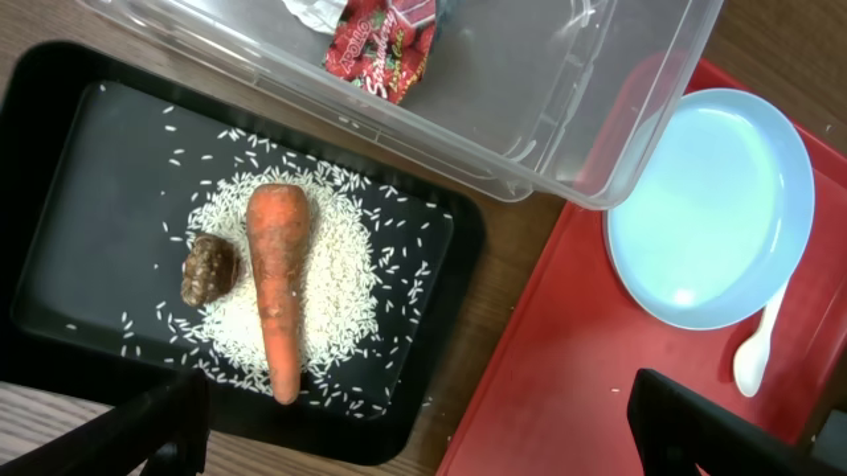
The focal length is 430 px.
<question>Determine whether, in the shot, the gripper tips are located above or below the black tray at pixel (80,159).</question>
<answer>below</answer>
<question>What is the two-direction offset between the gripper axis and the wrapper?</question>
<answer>left 0.9 in, up 2.3 in</answer>
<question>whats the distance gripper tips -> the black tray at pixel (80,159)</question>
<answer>~10.9 in</answer>
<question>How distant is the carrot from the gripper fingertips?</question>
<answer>~7.3 in</answer>
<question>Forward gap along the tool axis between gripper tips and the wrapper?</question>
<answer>~8.5 in</answer>
